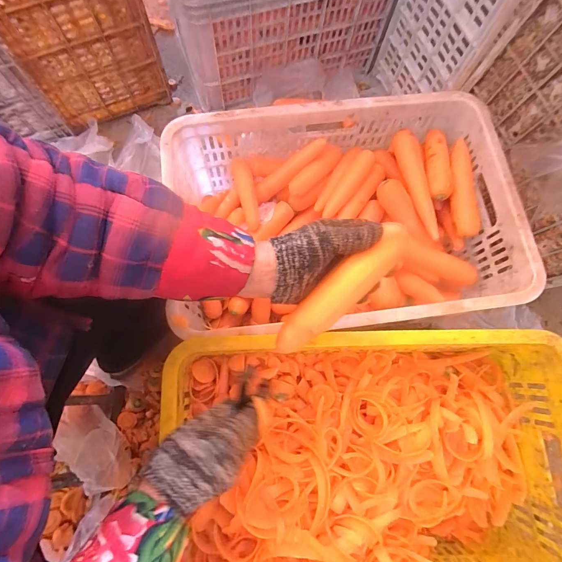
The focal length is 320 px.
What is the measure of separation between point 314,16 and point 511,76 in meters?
0.424

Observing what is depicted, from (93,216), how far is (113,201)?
1.9 cm

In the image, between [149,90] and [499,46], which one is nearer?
[499,46]

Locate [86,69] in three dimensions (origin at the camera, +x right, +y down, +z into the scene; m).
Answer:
(-0.421, -0.456, 0.682)

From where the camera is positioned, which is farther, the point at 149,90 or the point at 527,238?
the point at 149,90

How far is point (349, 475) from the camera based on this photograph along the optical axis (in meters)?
0.412

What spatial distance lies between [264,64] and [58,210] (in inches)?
28.57

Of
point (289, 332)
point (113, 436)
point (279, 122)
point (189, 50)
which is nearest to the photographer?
point (289, 332)

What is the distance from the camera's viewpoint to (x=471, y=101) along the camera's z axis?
0.541 metres

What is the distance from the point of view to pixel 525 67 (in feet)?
1.719

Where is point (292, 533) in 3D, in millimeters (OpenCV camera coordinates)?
(13, 300, 371)

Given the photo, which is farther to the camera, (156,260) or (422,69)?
(422,69)

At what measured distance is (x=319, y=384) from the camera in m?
0.468

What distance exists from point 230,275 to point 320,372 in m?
0.272

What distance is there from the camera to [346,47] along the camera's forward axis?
815 millimetres

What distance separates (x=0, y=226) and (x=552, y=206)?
74.2cm

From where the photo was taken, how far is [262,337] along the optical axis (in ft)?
1.359

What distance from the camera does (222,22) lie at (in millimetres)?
645

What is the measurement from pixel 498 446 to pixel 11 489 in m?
0.576

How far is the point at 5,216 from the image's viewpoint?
0.196 metres

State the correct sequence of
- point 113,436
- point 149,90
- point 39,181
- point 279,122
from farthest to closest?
1. point 149,90
2. point 113,436
3. point 279,122
4. point 39,181

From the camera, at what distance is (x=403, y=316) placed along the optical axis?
431 mm

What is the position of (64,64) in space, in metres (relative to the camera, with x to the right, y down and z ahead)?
(-0.449, -0.445, 0.651)
